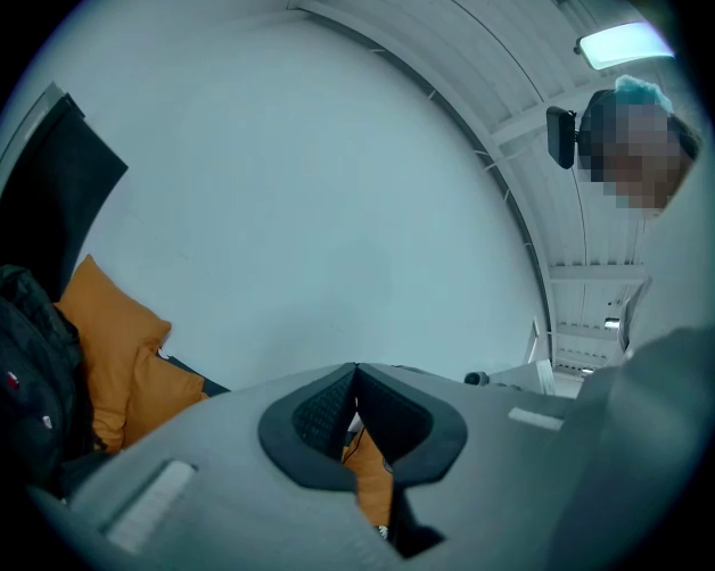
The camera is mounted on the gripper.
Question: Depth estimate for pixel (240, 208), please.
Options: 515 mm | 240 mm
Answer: 515 mm

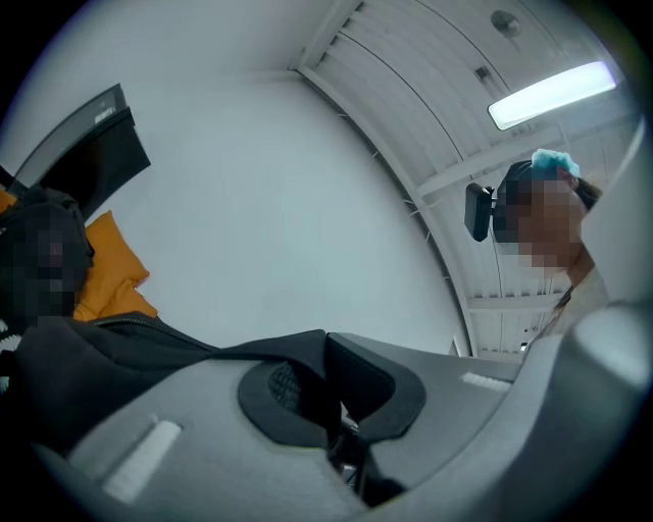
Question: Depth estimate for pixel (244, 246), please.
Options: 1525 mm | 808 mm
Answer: 808 mm

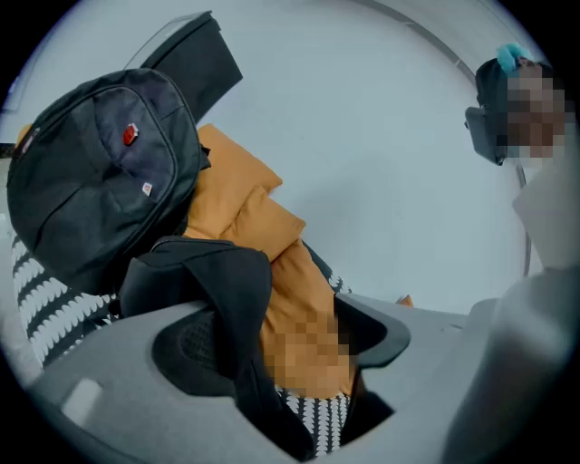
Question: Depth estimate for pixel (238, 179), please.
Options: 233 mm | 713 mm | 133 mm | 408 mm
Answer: 408 mm

